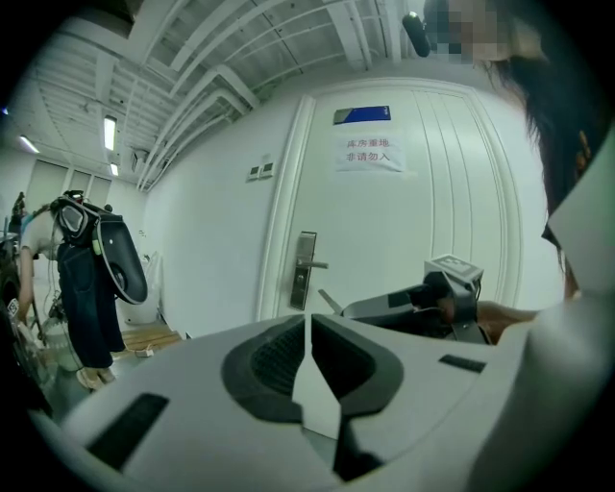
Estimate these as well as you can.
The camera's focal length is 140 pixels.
Q: Give the depth of the paper sign @ (367, 155) relative to the camera.
A: 51.9 centimetres
Q: Do you think the spot at pixel (324, 193) or the spot at pixel (180, 193) is closer to the camera?
A: the spot at pixel (324, 193)
Q: Is the spot at pixel (389, 309) set back farther from the camera than the spot at pixel (235, 156)?
A: nope
